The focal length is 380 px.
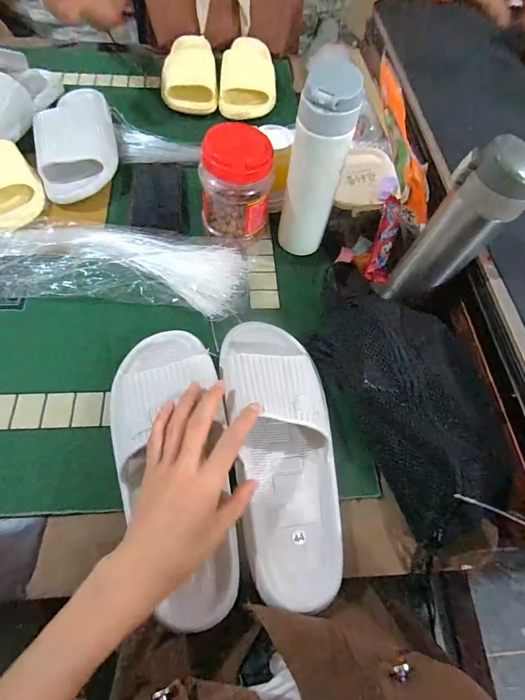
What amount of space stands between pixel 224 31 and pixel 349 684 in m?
1.052

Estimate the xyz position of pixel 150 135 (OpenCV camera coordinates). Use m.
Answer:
(-0.191, -0.366, 0.638)

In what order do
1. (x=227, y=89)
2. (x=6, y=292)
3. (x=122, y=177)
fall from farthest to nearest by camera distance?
(x=227, y=89) → (x=122, y=177) → (x=6, y=292)

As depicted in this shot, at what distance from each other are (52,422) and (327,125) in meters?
0.425

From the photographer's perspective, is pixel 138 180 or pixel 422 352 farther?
pixel 138 180

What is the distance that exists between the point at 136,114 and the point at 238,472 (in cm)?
66.6

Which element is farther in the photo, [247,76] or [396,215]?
[247,76]

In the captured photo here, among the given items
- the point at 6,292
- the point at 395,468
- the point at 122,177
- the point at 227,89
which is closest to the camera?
the point at 395,468

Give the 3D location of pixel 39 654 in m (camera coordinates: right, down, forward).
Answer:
(-0.151, 0.206, 0.264)

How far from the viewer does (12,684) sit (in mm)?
257

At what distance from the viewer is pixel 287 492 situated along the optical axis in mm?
387

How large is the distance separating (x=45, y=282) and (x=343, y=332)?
38.8 centimetres

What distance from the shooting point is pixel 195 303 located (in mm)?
479

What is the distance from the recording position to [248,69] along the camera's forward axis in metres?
0.716

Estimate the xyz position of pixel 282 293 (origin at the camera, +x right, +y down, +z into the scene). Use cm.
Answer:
(2.7, -7.8, 52.6)

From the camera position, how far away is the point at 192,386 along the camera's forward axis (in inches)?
14.57

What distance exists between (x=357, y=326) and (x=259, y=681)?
0.362 metres

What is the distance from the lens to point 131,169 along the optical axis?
60.0cm

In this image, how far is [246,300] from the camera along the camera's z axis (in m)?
0.504

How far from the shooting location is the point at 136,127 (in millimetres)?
661

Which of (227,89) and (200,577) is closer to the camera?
(200,577)

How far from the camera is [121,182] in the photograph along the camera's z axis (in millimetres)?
587

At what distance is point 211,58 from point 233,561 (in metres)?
0.841
